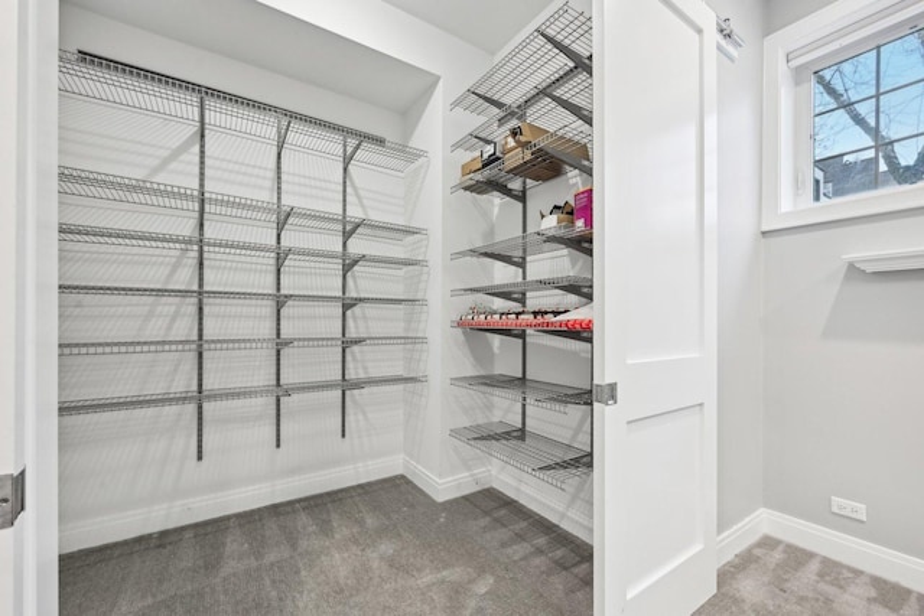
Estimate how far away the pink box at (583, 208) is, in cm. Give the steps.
Edges: (585, 187), (585, 229)
Actual size ≈ 16.2 cm
Size in pixels = 229 - 187 = 42 px
Focal length ≈ 400 px
Distance from the camera = focal length × actual size / size in pixels = 400 × 16.2 / 42 = 154.3 cm
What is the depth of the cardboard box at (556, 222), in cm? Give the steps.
Edges: (540, 222), (573, 218)
Actual size ≈ 14.6 cm
Size in pixels = √((573 - 540)² + (222 - 218)²) = 33 px
Distance from the camera = focal length × actual size / size in pixels = 400 × 14.6 / 33 = 177.0 cm
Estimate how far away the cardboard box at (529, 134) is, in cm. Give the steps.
Edges: (513, 143), (544, 128)
Actual size ≈ 15.9 cm
Size in pixels = √((544 - 513)² + (143 - 128)²) = 34 px
Distance from the camera = focal length × actual size / size in pixels = 400 × 15.9 / 34 = 187.1 cm
